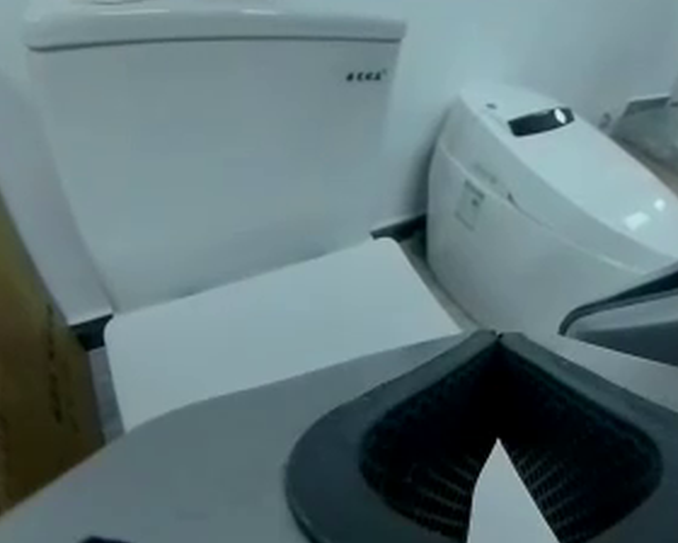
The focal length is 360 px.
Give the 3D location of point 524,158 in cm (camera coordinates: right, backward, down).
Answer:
(33.4, -59.3, -20.0)

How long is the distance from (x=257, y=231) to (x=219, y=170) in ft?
0.301

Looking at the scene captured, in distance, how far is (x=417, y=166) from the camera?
0.925 meters

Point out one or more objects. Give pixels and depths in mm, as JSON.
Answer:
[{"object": "lid", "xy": [274, 326], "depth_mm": 420}]

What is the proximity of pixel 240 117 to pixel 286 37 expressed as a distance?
8.6 cm

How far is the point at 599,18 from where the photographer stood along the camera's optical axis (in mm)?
763

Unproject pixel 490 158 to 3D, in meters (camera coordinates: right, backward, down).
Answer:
(0.287, -0.648, -0.214)

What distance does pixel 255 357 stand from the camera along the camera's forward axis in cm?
39.9

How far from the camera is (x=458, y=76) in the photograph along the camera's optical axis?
749 millimetres

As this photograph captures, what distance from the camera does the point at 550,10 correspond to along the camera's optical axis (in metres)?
0.686

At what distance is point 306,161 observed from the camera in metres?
0.407

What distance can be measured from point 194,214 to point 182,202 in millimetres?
19

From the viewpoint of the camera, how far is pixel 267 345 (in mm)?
408

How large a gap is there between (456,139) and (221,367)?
62.4cm

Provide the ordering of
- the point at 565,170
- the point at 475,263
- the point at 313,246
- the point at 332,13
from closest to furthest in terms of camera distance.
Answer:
the point at 332,13 < the point at 313,246 < the point at 565,170 < the point at 475,263

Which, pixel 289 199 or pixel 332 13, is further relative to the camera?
pixel 289 199

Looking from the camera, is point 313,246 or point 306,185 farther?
point 313,246

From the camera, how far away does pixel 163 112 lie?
12.24 inches
